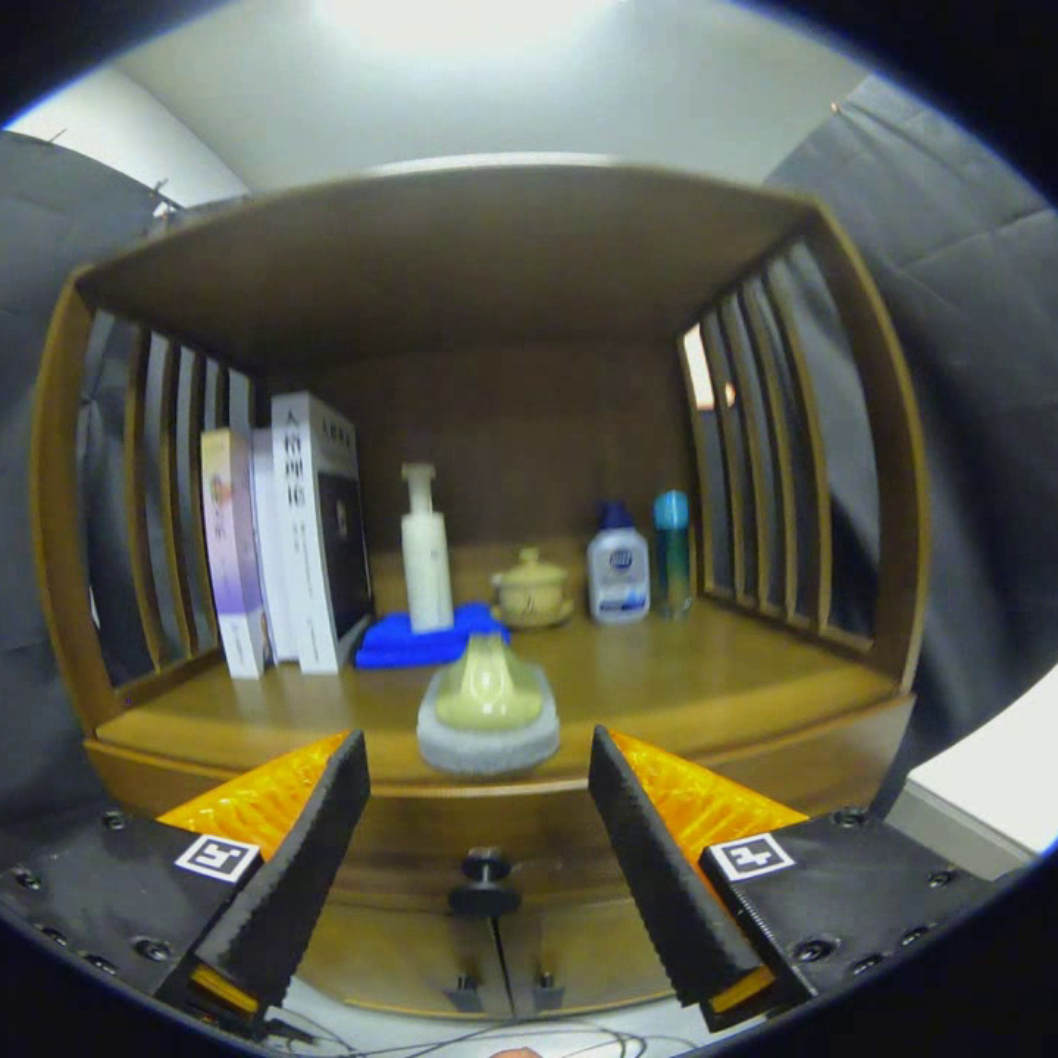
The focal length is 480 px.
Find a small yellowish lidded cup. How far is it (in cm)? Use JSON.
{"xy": [532, 588], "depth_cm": 46.7}
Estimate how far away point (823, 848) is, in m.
0.057
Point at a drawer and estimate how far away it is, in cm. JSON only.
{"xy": [478, 838], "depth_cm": 19.5}
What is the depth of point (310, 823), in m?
0.090
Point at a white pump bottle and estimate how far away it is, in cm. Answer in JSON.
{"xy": [425, 551], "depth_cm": 45.8}
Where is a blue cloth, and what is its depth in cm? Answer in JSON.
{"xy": [404, 642], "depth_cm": 39.3}
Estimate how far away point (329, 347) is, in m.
0.481
